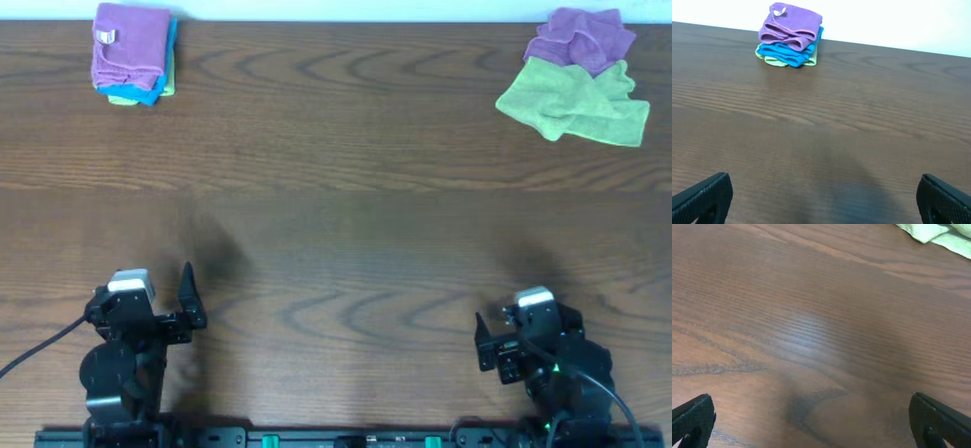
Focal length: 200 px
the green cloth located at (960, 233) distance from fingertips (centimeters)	42.6
